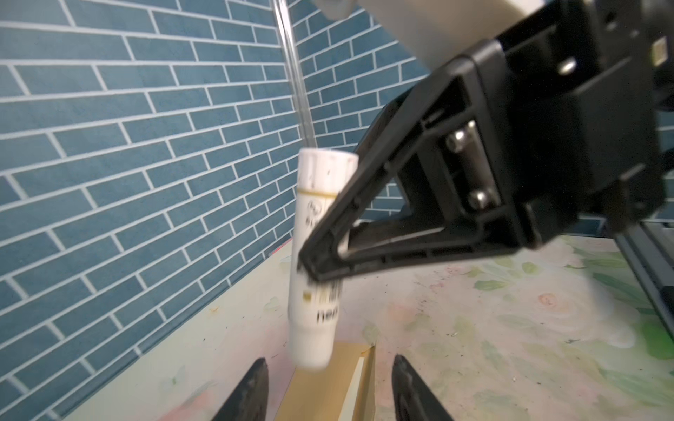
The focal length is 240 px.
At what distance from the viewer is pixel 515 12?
7.6 cm

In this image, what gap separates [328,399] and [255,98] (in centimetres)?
65.8

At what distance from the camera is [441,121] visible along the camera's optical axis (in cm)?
7.8

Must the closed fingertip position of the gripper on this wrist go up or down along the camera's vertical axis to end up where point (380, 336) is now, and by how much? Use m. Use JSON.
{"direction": "down", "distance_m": 0.107}

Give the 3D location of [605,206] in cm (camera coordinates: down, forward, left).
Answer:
(-0.7, 7.0, -8.2)

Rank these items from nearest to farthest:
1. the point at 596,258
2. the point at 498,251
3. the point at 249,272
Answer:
the point at 498,251
the point at 596,258
the point at 249,272

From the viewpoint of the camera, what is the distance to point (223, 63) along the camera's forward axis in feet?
1.83

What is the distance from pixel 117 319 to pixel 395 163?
58.1cm

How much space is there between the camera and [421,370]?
0.32 m

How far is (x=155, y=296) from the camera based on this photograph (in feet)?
1.61

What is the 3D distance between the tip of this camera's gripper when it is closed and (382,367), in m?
0.28

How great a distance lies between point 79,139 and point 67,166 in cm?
4.5

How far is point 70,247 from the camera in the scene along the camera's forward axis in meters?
0.39

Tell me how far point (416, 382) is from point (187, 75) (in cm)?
63.8

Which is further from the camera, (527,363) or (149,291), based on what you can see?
(149,291)

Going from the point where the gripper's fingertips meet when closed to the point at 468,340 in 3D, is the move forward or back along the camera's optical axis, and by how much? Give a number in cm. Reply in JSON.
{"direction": "forward", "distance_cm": 24.4}

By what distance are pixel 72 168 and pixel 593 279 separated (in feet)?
2.82

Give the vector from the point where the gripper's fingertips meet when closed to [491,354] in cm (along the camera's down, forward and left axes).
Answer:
(10.4, 22.1, -22.0)

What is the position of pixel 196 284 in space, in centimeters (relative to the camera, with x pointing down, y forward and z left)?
(11.9, 55.6, 30.9)

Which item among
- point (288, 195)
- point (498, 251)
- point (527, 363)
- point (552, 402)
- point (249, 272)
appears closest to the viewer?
point (498, 251)

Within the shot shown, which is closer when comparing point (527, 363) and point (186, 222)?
point (527, 363)

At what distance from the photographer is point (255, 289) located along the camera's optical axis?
1.818 feet

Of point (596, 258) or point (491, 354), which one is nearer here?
point (491, 354)

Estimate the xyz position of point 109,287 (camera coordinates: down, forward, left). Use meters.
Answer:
(0.096, 0.430, 0.398)

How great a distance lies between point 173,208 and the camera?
0.50 metres

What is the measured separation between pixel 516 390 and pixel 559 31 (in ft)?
1.14

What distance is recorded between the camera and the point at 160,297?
498 millimetres
